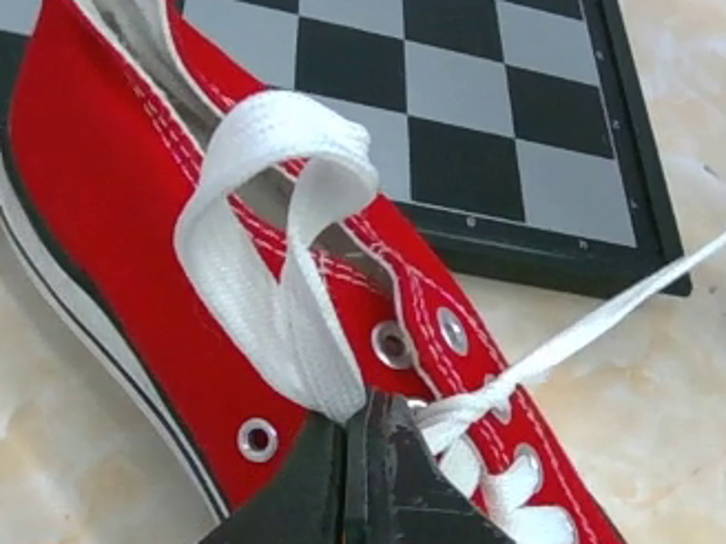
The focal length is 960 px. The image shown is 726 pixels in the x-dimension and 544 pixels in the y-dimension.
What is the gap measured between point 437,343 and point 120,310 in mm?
63

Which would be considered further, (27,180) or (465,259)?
(465,259)

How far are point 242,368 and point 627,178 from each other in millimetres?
181

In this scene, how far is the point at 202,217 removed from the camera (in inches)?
5.94

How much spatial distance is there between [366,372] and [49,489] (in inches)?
3.81

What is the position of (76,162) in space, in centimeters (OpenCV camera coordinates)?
(-5.3, -2.0, 17.8)

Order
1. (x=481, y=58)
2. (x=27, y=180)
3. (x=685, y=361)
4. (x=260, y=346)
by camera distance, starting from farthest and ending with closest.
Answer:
1. (x=481, y=58)
2. (x=685, y=361)
3. (x=27, y=180)
4. (x=260, y=346)

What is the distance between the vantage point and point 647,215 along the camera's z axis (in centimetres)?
29.9

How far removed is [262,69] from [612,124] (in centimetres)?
11.9

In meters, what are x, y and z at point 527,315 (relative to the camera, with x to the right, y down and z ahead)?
(0.049, 0.013, 0.287)

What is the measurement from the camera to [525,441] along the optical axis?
0.167 metres

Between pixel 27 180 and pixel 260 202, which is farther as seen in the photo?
pixel 27 180

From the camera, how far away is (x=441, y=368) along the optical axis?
6.34 inches

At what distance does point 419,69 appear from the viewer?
31.0 centimetres

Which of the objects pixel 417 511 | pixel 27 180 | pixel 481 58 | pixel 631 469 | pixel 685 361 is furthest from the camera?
pixel 481 58

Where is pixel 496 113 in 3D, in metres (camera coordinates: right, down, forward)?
(0.043, -0.051, 0.308)

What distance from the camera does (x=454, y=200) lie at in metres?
0.280

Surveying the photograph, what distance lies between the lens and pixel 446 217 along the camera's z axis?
0.900 ft

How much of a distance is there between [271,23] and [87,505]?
0.528ft

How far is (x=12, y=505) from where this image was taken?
0.212 m

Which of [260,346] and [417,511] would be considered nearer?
[417,511]

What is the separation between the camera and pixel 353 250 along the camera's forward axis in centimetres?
16.7

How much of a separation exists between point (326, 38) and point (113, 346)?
149 mm
